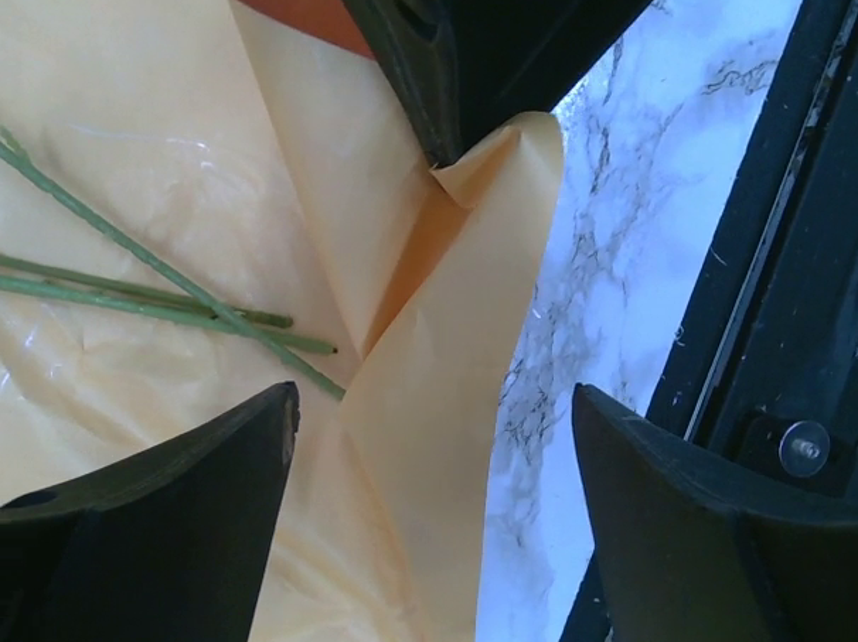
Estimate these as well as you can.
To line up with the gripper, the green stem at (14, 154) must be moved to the right in this image.
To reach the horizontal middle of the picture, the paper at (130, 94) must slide right.
